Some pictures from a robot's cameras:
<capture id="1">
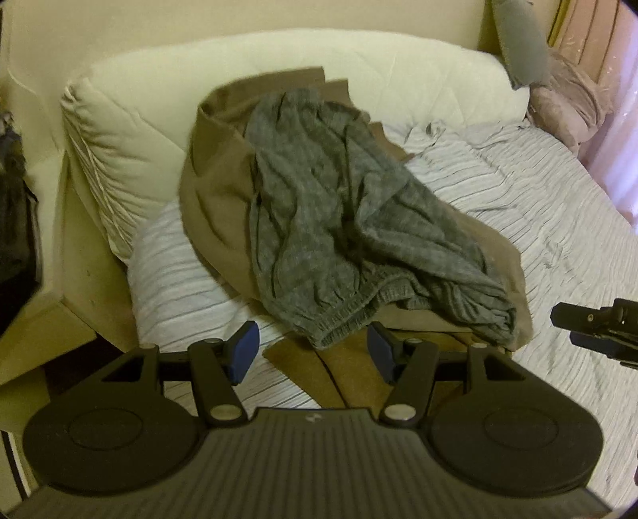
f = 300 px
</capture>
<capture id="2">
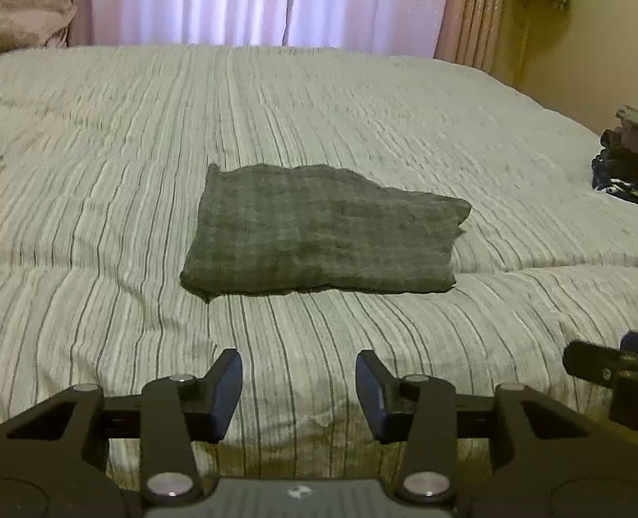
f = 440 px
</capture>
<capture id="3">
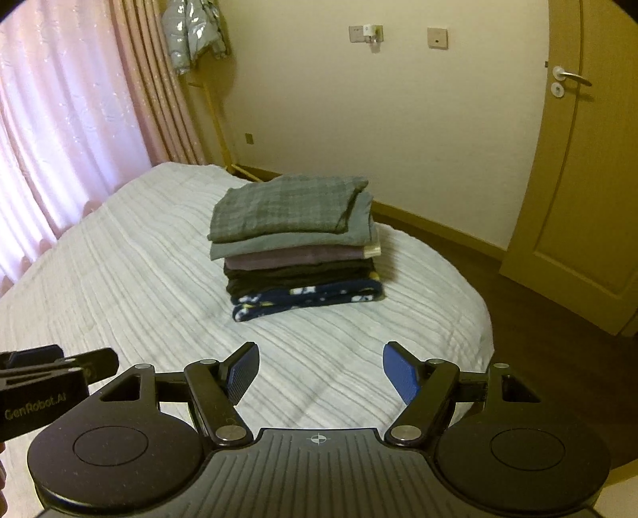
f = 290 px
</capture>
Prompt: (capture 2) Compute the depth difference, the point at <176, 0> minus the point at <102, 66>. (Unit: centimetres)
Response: 76.2 centimeters.

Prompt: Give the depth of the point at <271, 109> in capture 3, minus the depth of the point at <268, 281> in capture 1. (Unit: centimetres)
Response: 137.1 centimeters.

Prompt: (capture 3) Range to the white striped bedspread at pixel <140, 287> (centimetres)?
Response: 66.9 centimeters.

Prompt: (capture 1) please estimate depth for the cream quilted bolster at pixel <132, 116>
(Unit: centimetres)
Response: 30.9 centimeters.

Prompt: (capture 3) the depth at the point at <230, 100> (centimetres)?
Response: 179.4 centimeters.

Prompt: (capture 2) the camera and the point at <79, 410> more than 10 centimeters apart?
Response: No.

